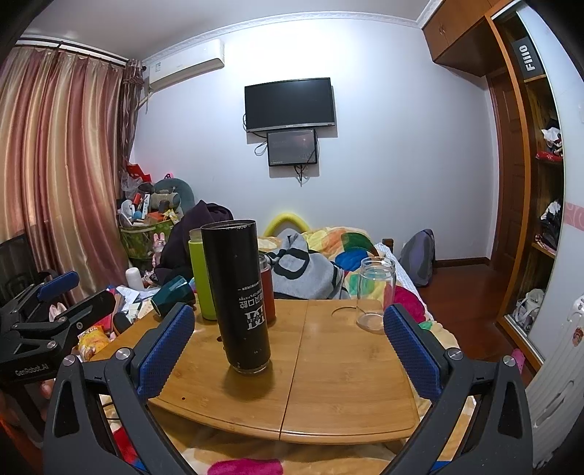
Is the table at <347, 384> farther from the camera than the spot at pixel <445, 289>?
no
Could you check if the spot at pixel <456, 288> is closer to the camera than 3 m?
yes
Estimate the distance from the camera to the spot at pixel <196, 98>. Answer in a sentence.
The camera sees the spot at pixel <196, 98> at a depth of 1.71 m.
